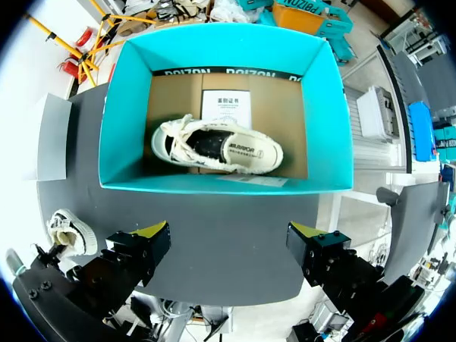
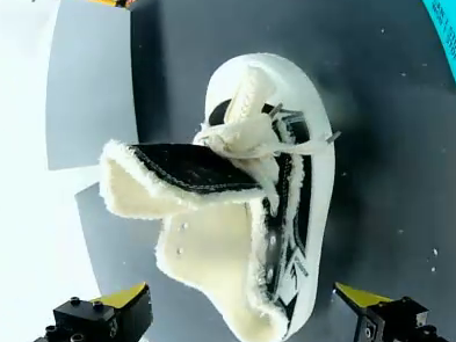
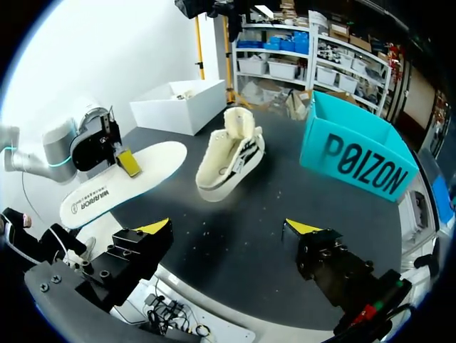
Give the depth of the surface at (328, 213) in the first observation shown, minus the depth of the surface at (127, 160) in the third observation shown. 85.9 cm.
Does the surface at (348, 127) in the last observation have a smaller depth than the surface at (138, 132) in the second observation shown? No.
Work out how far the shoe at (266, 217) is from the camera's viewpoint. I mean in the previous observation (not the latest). 12.5 cm.
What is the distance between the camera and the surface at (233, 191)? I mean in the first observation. 19.4 cm.
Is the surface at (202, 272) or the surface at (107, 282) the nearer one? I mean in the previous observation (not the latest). The surface at (202, 272).
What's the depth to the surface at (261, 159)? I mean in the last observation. 42.6 cm.
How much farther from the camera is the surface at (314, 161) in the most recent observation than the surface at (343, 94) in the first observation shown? 17.1 cm.
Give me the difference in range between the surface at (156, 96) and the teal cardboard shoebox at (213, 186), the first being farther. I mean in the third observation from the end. 11.8 cm.
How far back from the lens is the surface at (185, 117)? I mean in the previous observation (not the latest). 28.0 cm.
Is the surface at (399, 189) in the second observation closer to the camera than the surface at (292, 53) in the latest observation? Yes.
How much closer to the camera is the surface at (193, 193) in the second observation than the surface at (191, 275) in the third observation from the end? 26.3 cm.
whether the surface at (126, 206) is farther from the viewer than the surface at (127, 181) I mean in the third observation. Yes.
